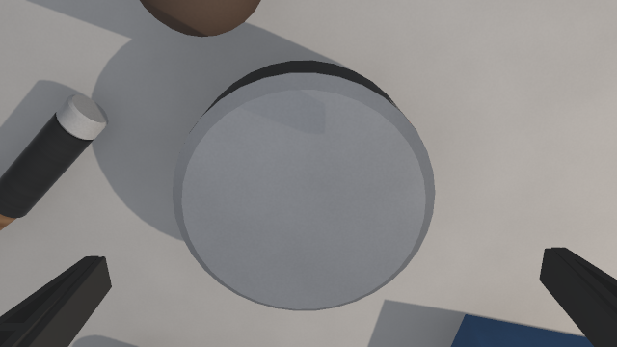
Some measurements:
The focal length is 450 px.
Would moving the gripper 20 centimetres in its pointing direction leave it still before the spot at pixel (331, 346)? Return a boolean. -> False
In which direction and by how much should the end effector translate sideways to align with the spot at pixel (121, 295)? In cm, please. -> That's 8.6 centimetres left.
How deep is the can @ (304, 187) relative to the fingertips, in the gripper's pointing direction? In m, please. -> Approximately 0.044 metres.
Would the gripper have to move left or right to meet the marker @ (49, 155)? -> Pretty sure it's left.
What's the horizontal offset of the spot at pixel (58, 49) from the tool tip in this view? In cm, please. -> From here, 9.2 centimetres left.
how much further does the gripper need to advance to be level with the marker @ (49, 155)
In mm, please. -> Something like 62 millimetres.
